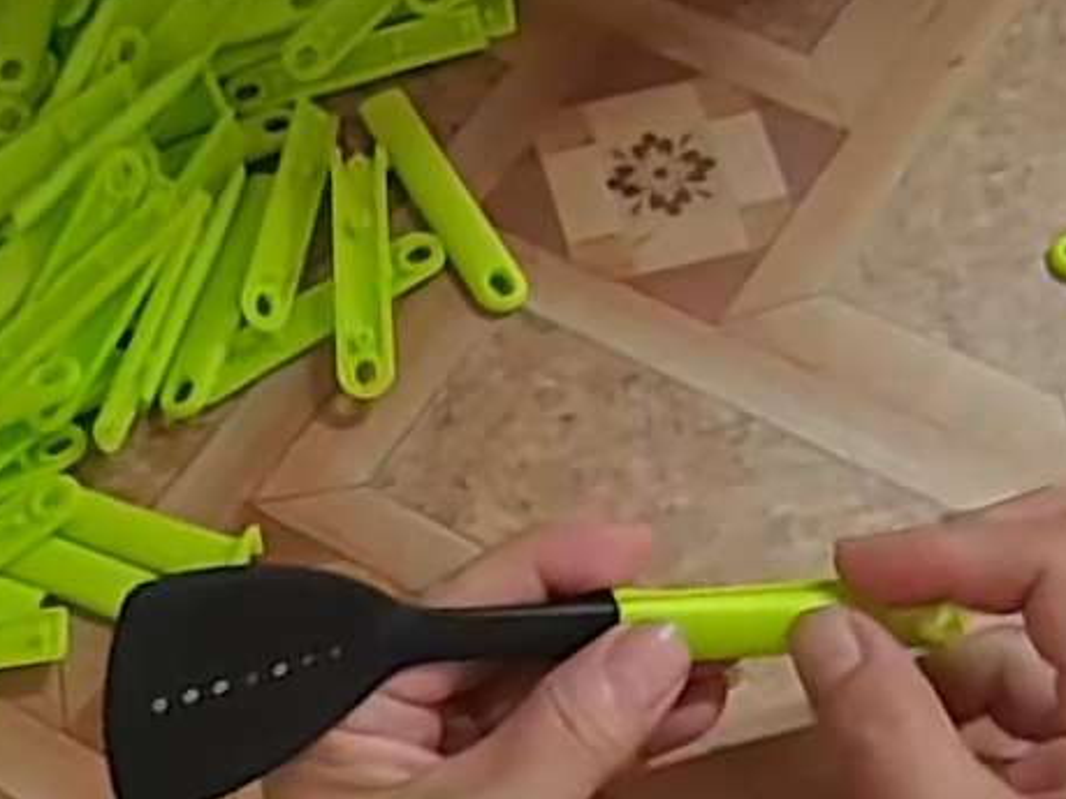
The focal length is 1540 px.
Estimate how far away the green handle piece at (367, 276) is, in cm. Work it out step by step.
Edges: (357, 153), (366, 401)
Physical size ≈ 6.6 cm
Size in pixels = sqrt((366 - 357)^2 + (401 - 153)^2) = 248 px
Depth = focal length * physical size / size in pixels = 1540 * 6.6 / 248 = 41.0 cm
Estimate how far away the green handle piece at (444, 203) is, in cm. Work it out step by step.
Edges: (377, 94), (514, 311)
Physical size ≈ 7.0 cm
Size in pixels = sqrt((514 - 377)^2 + (311 - 94)^2) = 257 px
Depth = focal length * physical size / size in pixels = 1540 * 7.0 / 257 = 41.9 cm
